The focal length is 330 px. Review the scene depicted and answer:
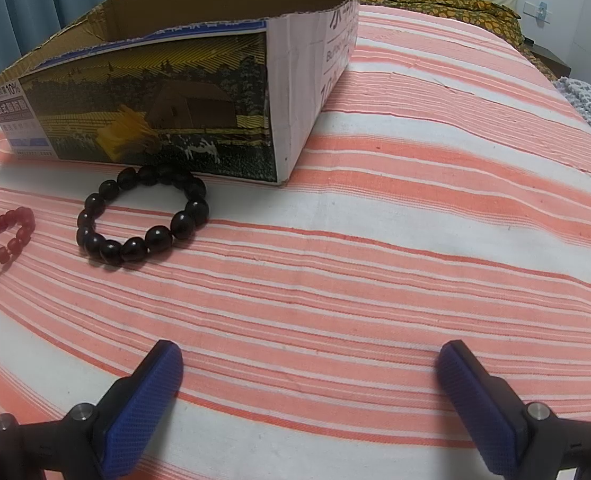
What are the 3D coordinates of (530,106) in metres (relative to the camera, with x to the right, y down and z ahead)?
(0.227, -0.133, 0.237)

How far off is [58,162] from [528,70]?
547 millimetres

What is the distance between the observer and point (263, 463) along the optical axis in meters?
0.09

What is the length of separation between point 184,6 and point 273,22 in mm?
248

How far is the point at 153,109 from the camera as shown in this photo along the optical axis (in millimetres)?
145

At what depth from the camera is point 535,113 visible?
22.9 cm

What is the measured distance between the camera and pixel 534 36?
62.07 inches

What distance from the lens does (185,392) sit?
10.4cm

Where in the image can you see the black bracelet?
[143,214]

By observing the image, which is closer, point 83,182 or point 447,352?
point 447,352

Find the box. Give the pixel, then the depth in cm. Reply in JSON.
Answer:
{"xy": [156, 110], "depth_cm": 14.6}

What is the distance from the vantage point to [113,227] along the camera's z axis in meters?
0.15

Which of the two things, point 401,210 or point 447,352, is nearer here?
point 447,352

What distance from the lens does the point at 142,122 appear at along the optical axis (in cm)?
15.4

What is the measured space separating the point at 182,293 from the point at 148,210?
0.06 m

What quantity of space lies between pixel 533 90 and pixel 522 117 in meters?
0.11

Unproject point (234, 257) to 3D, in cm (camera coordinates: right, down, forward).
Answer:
(-2.7, 0.7, 14.0)

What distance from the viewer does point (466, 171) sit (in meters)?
0.17

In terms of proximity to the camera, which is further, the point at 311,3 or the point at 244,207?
the point at 311,3
